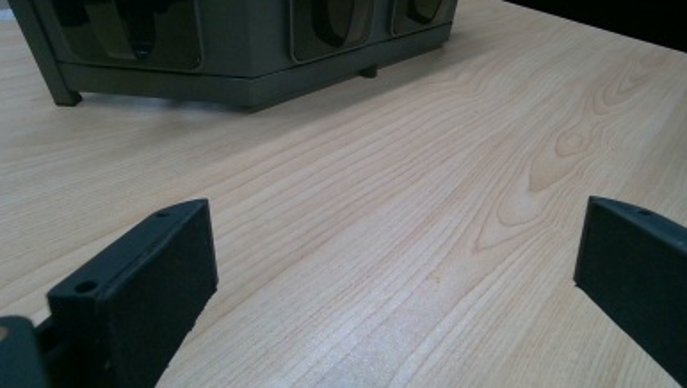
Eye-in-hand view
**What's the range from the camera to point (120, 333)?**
6.1 cm

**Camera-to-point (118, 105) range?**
28.5 cm

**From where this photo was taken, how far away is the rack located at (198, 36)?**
24.0 cm

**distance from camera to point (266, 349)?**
15.5 cm

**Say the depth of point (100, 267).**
6.5 cm

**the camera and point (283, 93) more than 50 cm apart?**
no

